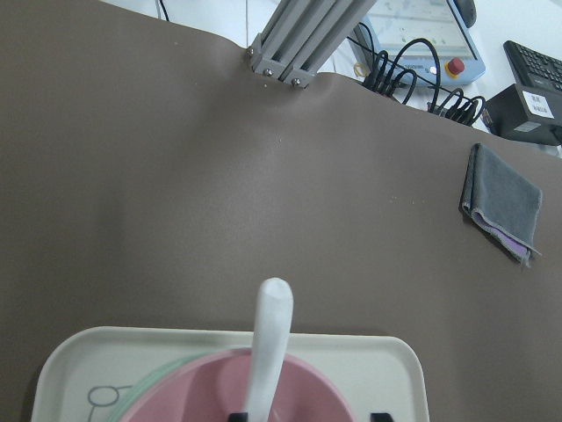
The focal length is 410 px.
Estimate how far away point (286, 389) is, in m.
0.218
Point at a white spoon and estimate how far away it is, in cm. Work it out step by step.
Pixel: (274, 309)
Opposite edges: (252, 348), (285, 352)
Size in the image = √((285 − 252)² + (352 − 348)²) = 33 px
True size ≈ 1.5 cm
Depth = focal length × true size / size in the image = 410 × 1.5 / 33 = 18.6 cm
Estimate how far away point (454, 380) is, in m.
0.404
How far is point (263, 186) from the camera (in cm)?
37.6
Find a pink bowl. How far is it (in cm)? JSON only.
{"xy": [204, 390], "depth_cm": 19.9}
